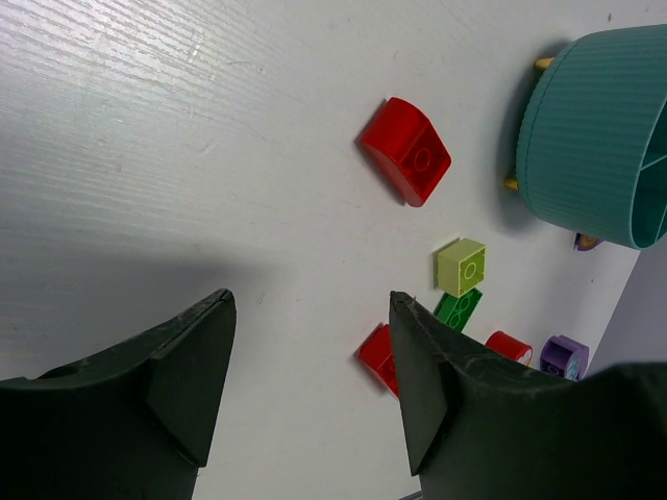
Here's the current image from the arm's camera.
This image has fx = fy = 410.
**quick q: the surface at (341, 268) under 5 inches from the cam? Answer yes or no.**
No.

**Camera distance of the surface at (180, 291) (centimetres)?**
That's 19.4 centimetres.

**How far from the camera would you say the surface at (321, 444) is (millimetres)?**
It's roughly 298 millimetres from the lens.

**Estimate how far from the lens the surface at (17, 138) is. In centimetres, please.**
13.9 centimetres or so.

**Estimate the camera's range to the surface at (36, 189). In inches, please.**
About 5.8 inches.

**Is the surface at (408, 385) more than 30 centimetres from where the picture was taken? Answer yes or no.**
No.

